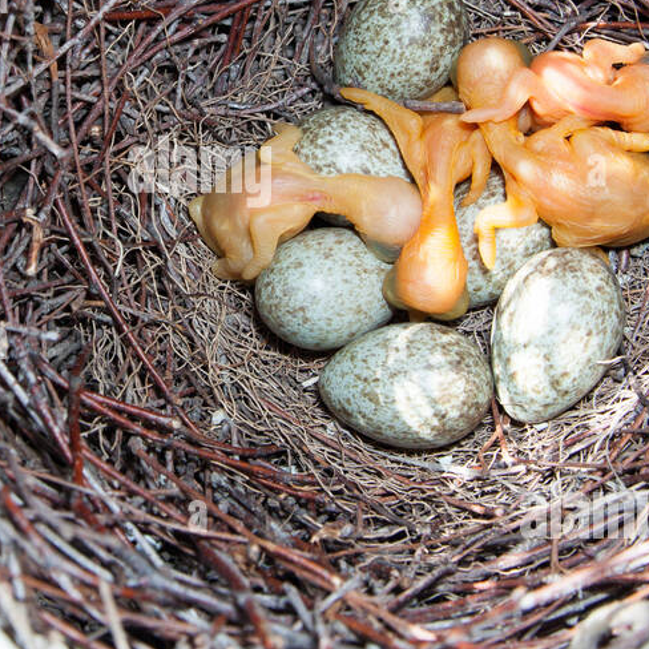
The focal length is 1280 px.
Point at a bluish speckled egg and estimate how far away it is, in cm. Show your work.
Pixel: (555, 333)
Endpoints: (523, 422), (585, 248)
Size in pixels = √((585 − 523)² + (422 − 248)²) = 185 px
Physical size ≈ 3.4 cm
Distance from the camera = focal length × physical size / size in pixels = 1280 × 3.4 / 185 = 23.5 cm
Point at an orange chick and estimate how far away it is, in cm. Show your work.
Pixel: (435, 180)
Endpoints: (440, 91), (440, 317)
Size in pixels = 317 − 91 = 226 px
Physical size ≈ 4.3 cm
Distance from the camera = focal length × physical size / size in pixels = 1280 × 4.3 / 226 = 24.4 cm
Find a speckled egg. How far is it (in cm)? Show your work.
Pixel: (408, 386)
Endpoints: (319, 385), (492, 386)
Size in pixels = √((492 − 319)² + (386 − 385)²) = 173 px
Physical size ≈ 3.2 cm
Distance from the camera = focal length × physical size / size in pixels = 1280 × 3.2 / 173 = 23.7 cm
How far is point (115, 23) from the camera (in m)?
0.246
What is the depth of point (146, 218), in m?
0.250
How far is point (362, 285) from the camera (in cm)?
24.7
